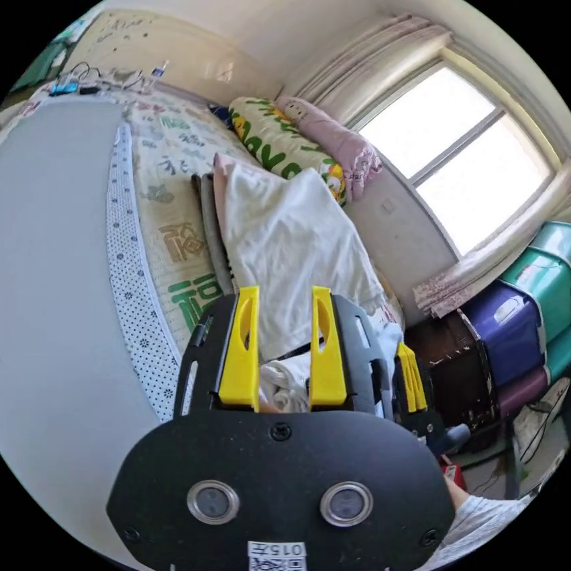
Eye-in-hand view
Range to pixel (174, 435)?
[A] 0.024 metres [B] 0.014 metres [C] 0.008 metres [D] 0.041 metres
[D]
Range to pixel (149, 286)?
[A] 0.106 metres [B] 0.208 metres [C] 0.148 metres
[B]
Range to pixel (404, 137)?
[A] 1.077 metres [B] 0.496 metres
[A]
